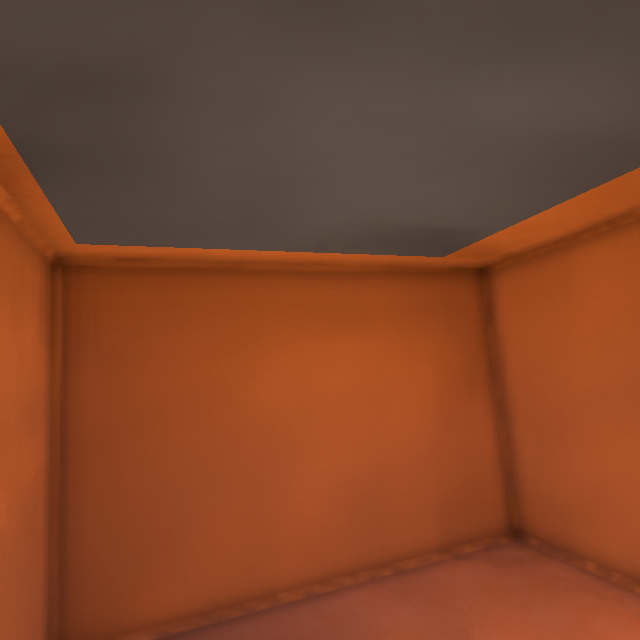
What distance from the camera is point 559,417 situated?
639 millimetres

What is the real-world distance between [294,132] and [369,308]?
1.370ft

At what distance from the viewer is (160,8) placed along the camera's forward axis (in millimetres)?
192

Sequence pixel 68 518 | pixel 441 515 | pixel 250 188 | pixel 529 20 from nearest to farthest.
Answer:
pixel 529 20 < pixel 250 188 < pixel 68 518 < pixel 441 515

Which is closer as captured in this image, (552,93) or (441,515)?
(552,93)

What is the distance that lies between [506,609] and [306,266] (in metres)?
0.530

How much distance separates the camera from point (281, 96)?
25.9 cm

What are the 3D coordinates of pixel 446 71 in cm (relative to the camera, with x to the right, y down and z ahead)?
(7.6, -14.9, 24.7)

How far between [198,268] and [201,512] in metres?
0.335

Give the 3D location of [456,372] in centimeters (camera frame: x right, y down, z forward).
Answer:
(24.0, 9.2, 72.8)

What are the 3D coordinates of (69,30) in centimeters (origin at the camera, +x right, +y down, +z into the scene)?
(-12.1, -14.0, 20.0)

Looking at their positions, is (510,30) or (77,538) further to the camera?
(77,538)

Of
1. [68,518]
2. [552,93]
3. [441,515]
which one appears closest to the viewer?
[552,93]

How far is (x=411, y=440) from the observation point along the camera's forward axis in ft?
2.224

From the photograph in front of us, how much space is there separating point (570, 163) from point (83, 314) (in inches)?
22.70

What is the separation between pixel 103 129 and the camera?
10.96 inches

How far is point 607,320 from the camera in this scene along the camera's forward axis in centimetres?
56.6

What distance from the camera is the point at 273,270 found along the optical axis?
0.637 meters

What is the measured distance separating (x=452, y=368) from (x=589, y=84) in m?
0.519

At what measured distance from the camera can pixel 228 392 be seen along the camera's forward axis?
23.14 inches

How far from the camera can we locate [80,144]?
293 mm

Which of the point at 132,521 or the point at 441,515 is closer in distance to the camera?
the point at 132,521

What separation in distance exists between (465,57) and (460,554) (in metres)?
0.697
